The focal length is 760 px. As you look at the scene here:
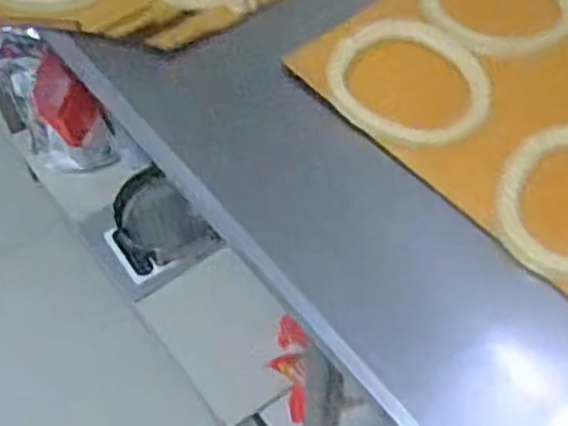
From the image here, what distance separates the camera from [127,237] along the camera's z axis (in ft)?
4.763

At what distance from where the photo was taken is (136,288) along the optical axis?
1.459 metres

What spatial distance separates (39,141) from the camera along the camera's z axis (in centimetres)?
165.7

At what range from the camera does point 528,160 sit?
0.679m

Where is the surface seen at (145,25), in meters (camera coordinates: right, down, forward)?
(-0.152, -0.202, 0.851)

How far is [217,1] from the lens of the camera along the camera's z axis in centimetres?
85.7

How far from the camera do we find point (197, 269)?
4.773 feet

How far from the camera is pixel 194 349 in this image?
146.4 centimetres

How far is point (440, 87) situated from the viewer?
788 mm

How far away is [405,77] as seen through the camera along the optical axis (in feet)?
2.559
